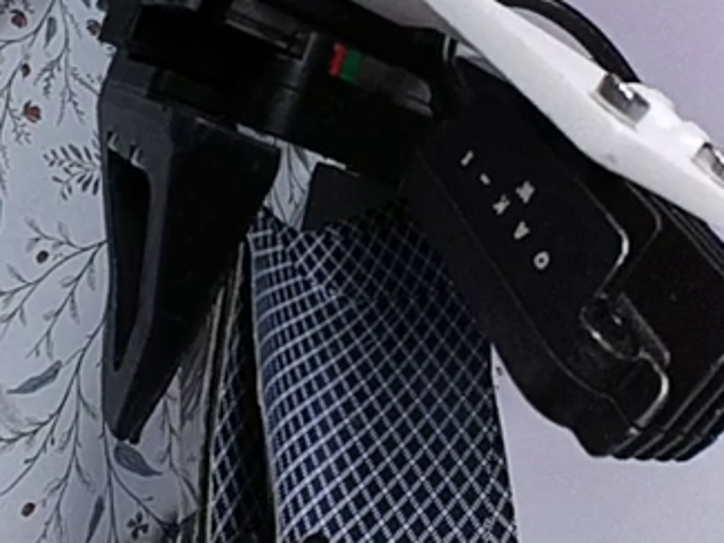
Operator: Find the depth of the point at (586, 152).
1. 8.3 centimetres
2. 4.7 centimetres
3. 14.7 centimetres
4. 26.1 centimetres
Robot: 1
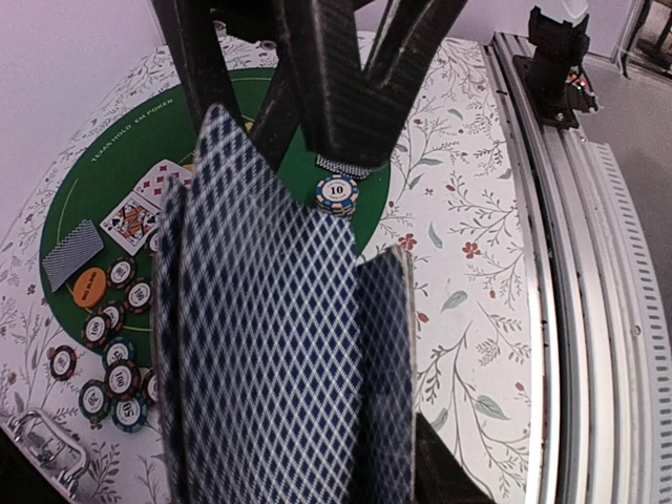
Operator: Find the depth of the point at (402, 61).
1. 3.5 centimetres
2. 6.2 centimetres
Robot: 2
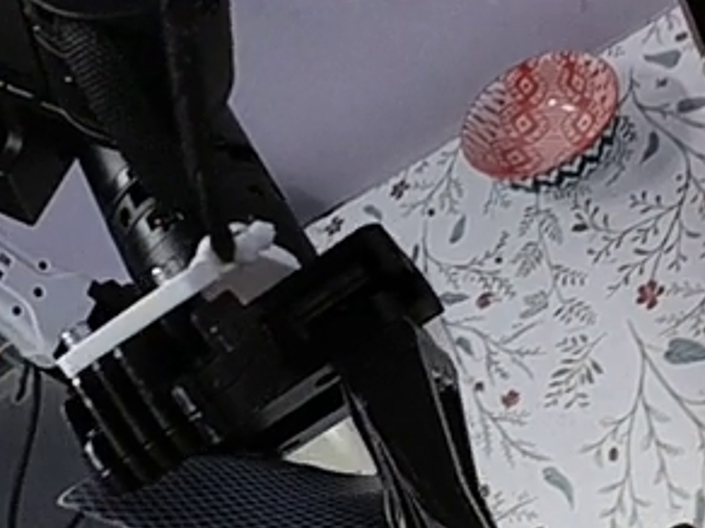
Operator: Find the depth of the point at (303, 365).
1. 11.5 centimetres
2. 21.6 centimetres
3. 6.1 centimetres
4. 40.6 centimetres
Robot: 2
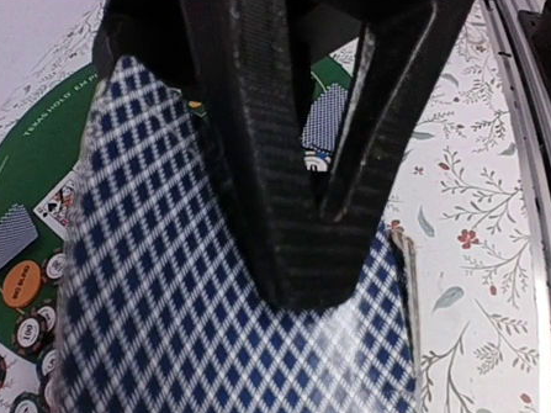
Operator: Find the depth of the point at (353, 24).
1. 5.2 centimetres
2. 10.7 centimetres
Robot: 2
